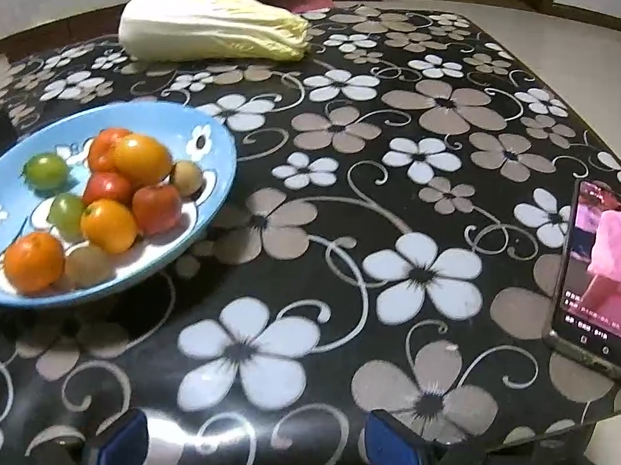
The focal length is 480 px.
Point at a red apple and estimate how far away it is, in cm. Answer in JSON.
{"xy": [154, 205], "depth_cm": 27.3}
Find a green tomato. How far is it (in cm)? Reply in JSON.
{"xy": [45, 171], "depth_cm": 31.8}
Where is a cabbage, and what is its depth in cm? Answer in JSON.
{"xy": [165, 24], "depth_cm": 42.3}
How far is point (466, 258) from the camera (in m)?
0.267
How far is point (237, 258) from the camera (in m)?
0.283
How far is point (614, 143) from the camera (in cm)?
113.4
